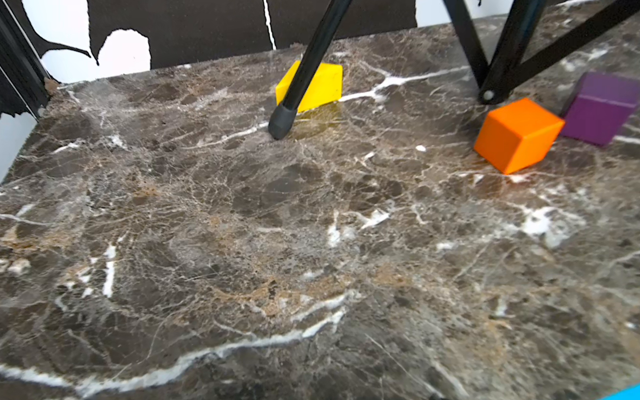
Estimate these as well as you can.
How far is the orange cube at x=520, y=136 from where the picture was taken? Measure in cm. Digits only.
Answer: 23.6
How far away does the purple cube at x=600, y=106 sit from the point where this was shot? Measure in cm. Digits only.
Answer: 25.8
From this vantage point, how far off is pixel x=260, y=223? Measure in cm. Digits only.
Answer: 22.8
